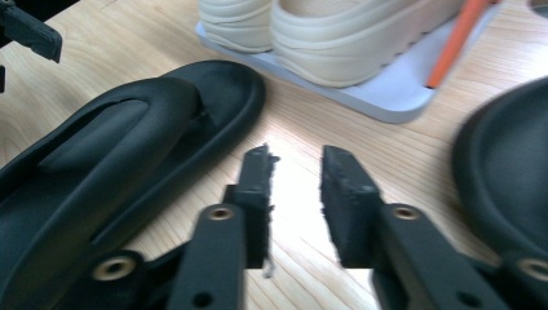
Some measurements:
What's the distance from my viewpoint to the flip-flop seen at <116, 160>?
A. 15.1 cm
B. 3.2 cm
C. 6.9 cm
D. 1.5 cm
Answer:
A. 15.1 cm
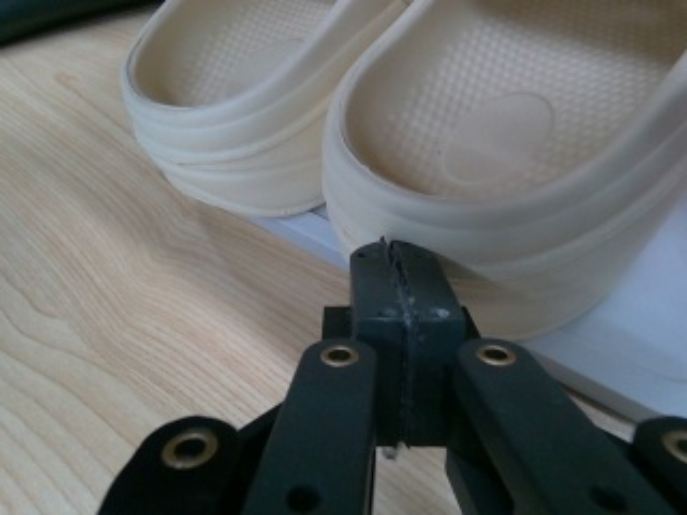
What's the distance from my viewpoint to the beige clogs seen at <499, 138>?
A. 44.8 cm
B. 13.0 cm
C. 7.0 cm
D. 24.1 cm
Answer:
B. 13.0 cm
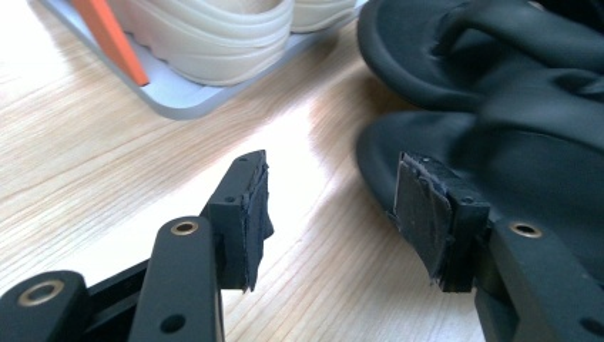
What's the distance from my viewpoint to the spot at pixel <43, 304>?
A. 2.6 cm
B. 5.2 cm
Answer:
B. 5.2 cm
